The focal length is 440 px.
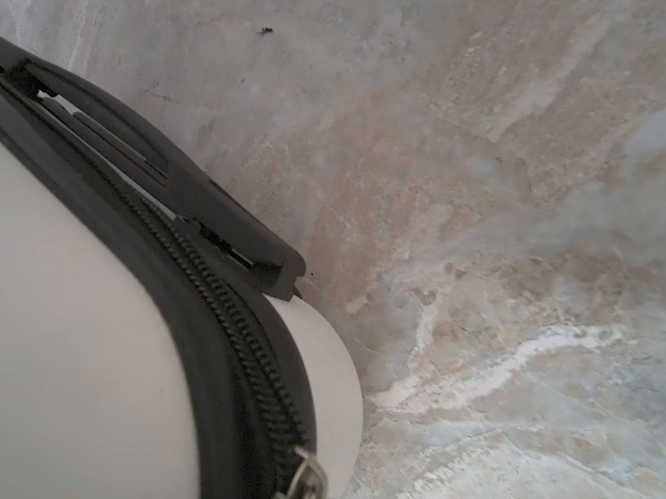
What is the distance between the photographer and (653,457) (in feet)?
0.477

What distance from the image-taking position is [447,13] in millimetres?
196

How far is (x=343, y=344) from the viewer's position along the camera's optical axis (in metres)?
0.189

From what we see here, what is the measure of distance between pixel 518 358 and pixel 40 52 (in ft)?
1.214

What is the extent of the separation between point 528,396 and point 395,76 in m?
0.136

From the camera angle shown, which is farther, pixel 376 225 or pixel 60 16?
pixel 60 16

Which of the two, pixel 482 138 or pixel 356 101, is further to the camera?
pixel 356 101

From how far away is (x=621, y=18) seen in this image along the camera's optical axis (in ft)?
0.557

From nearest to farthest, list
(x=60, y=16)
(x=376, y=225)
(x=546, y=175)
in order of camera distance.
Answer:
1. (x=546, y=175)
2. (x=376, y=225)
3. (x=60, y=16)

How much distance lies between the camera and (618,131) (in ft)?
0.540

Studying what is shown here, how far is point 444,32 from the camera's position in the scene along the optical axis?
196mm

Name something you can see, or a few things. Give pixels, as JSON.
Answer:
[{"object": "black zipper band", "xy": [239, 359]}]

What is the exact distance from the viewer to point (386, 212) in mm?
194

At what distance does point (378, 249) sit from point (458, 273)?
0.035m

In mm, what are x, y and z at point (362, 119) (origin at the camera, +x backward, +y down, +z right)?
(-205, -55, 13)

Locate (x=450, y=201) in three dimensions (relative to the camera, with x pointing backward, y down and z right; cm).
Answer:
(-18.4, -1.8, 4.7)

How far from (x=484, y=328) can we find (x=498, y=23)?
11.5 centimetres

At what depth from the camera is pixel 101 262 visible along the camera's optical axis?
82 mm
